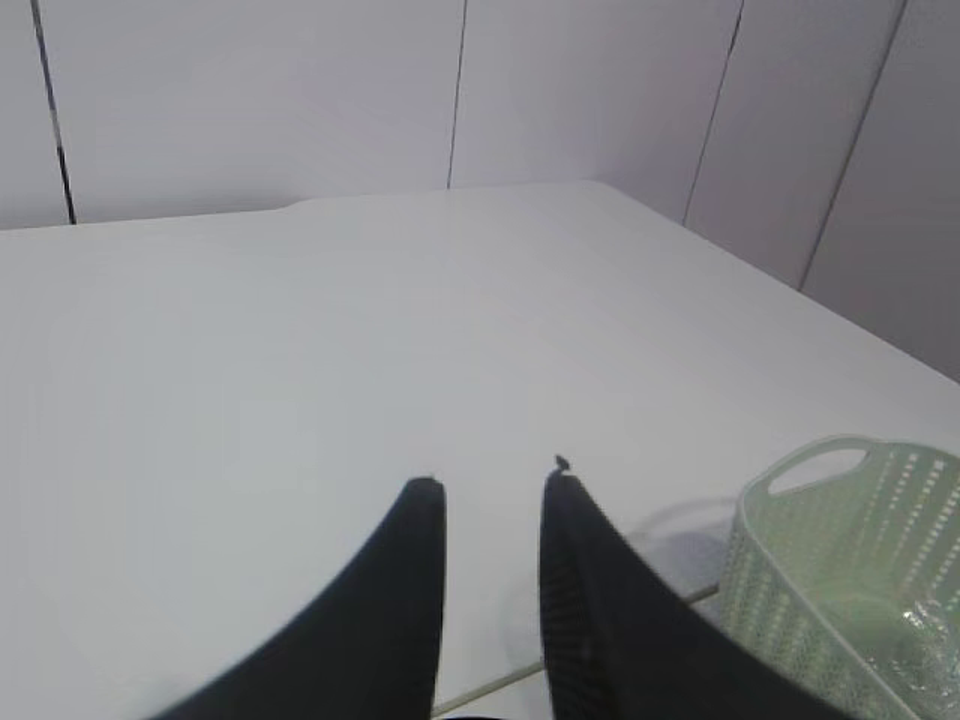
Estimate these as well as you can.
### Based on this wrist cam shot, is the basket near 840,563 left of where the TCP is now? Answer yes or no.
no

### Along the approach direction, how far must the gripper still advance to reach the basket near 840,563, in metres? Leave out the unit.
0.222

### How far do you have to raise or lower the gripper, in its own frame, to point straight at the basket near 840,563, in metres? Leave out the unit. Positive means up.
-0.180

